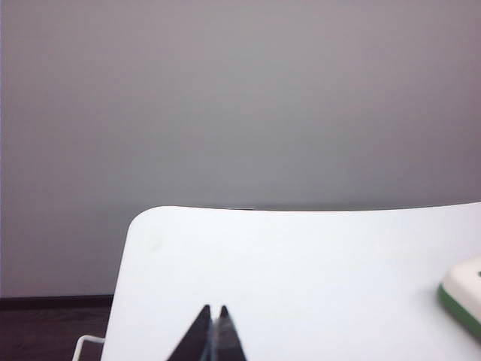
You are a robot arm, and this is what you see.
With the gripper as reference, the block at (465,295) sits to the right.
Along the gripper's pointing direction, the block at (465,295) lies ahead of the fingertips by 19 cm.
